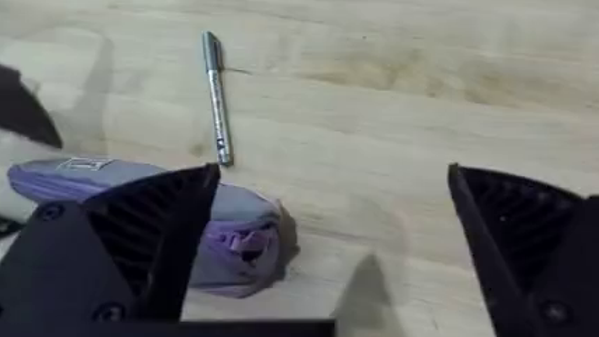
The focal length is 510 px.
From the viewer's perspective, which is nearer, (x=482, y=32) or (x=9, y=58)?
(x=482, y=32)

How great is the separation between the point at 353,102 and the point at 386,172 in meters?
0.07

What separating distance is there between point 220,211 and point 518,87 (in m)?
0.26

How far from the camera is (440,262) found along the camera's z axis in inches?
15.42

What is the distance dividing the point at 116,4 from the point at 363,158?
330 millimetres

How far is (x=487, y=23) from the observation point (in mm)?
442

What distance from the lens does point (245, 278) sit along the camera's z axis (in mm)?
389

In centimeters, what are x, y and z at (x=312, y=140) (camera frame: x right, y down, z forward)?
(1.2, -2.5, 44.9)

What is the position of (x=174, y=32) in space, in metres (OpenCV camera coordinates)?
(-0.128, -0.140, 0.525)

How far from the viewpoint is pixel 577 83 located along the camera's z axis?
40.6cm

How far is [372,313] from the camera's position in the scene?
1.290 ft

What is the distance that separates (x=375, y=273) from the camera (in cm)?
40.2

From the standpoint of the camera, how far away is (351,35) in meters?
0.47

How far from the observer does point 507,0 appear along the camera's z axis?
444mm

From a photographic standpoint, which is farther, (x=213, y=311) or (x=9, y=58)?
(x=9, y=58)

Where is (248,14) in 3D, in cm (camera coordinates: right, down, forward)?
(-5.1, -15.6, 51.0)

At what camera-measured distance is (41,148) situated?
519mm

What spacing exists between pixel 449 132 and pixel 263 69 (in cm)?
18.4

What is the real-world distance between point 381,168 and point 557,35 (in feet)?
0.63

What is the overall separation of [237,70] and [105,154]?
148 millimetres
